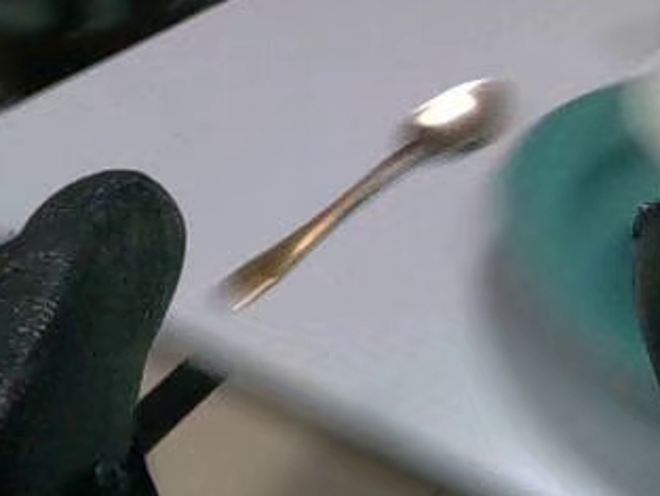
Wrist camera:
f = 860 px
The depth of the spoon at (x=372, y=178) is 40.0 cm.
The spot at (x=511, y=106) sits deeper in the scene than the spot at (x=505, y=380), by 16.4 cm.
Straight-line distance, the spot at (x=492, y=326) to the spoon at (x=372, y=178): 11.1 cm.
Along the camera's viewing axis, the spot at (x=557, y=157) is 33.6 cm out.
Of the spot at (x=492, y=326) and the spot at (x=384, y=172), the one sitting further away is the spot at (x=384, y=172).
In this photo, of the spot at (x=237, y=245) and the spot at (x=437, y=326), the one closer to the camera is the spot at (x=437, y=326).
